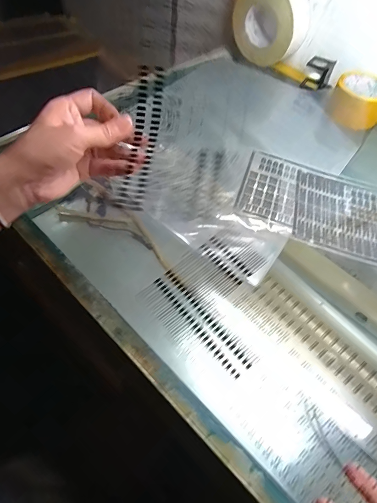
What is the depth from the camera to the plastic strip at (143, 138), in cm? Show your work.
Edges: (156, 66), (126, 209)
Physical span across the line of sight ≈ 13.6 cm
Span in the image = √((156 - 126)² + (209 - 66)²) = 146 px
Focal length ≈ 340 px
Depth = focal length × physical span / span in the image = 340 × 13.6 / 146 = 31.7 cm
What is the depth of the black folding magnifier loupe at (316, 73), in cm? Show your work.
Edges: (322, 57), (312, 90)
Physical span across the line of sight ≈ 6.7 cm
Span in the image = √((322 - 312)² + (90 - 57)²) = 34 px
Depth = focal length × physical span / span in the image = 340 × 6.7 / 34 = 67.0 cm
